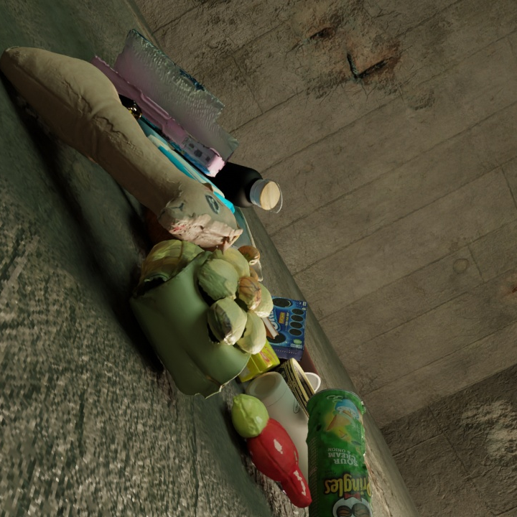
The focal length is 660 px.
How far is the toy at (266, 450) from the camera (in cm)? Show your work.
Opposite edges: (241, 394), (302, 507)
True size across the view ~ 13.4 cm
Size in pixels = sqrt((302 - 241)**2 + (507 - 394)**2) = 128 px
Distance from the camera = focal length * true size / size in pixels = 660 * 13.4 / 128 = 69.1 cm
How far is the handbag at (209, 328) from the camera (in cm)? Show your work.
Opposite edges: (186, 240), (187, 395)
True size across the view ~ 14.0 cm
Size in pixels = sqrt((187 - 186)**2 + (395 - 240)**2) = 155 px
Distance from the camera = focal length * true size / size in pixels = 660 * 14.0 / 155 = 59.6 cm
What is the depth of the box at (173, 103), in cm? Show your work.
Opposite edges: (94, 57), (217, 173)
True size across the view ~ 23.9 cm
Size in pixels = sqrt((217 - 94)**2 + (173 - 57)**2) = 169 px
Distance from the camera = focal length * true size / size in pixels = 660 * 23.9 / 169 = 93.3 cm
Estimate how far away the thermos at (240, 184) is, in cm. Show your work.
Opposite edges: (218, 172), (281, 209)
True size across the view ~ 11.2 cm
Size in pixels = sqrt((281 - 218)**2 + (209 - 172)**2) = 73 px
Distance from the camera = focal length * true size / size in pixels = 660 * 11.2 / 73 = 101.3 cm
